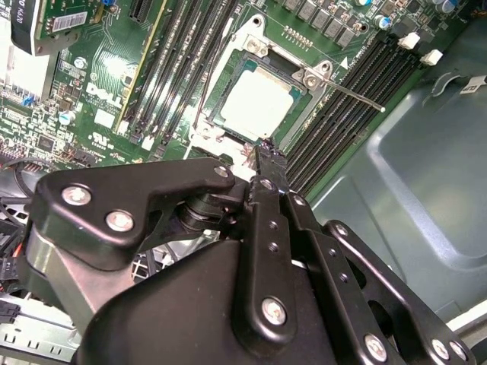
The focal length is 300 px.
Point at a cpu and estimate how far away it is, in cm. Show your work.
Location: (259, 103)
Endpoints: (242, 134), (273, 75)
Span in the image = sqrt((273 - 242)^2 + (134 - 75)^2) = 67 px
Physical span ≈ 4.8 cm
Distance = focal length * physical span / span in the image = 300 * 4.8 / 67 = 21.5 cm
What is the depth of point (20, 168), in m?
0.249
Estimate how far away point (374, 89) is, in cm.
21.3
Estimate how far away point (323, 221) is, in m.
0.248
